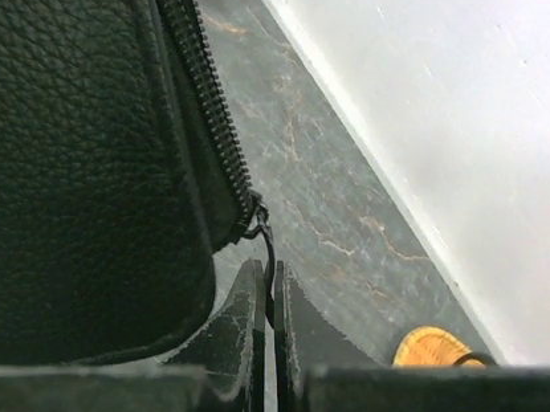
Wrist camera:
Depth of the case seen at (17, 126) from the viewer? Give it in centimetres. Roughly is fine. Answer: 11
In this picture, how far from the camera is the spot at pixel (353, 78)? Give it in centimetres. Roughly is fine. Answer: 64
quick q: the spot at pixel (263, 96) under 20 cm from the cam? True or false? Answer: False.
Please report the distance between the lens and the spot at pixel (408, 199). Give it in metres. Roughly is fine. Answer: 0.64
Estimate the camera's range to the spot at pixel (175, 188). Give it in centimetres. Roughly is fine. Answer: 12
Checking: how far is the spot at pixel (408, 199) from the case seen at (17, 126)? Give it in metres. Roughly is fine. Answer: 0.57
